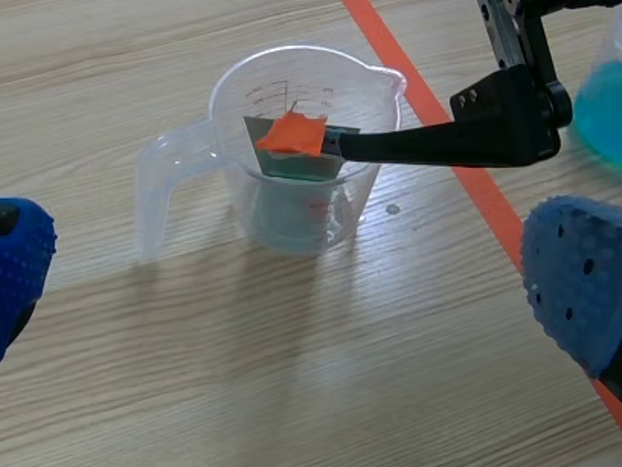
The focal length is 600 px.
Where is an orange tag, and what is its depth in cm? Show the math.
Position in the image: (294, 133)
Edges: (270, 130), (322, 137)
Size in the image = √((322 - 270)² + (137 - 130)²) = 52 px
Physical size ≈ 2.4 cm
Depth = focal length × physical size / size in the image = 600 × 2.4 / 52 = 27.7 cm
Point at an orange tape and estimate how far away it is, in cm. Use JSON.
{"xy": [485, 194], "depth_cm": 36.6}
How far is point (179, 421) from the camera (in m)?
0.293
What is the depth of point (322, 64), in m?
0.318
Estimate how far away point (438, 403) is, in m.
0.296
